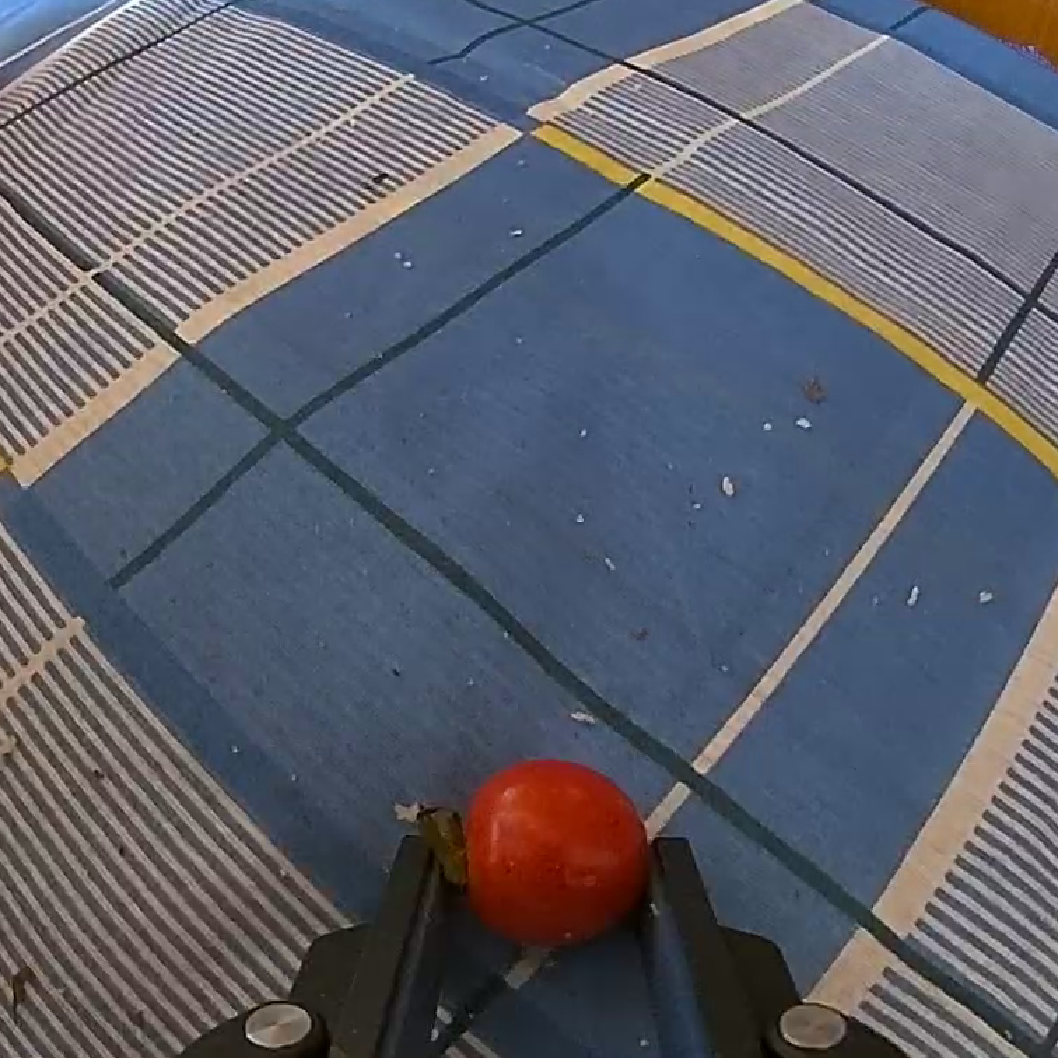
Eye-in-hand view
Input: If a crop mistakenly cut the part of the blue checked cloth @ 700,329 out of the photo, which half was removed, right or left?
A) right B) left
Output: A) right
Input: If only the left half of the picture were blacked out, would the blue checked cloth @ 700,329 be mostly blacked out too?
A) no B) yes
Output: A) no
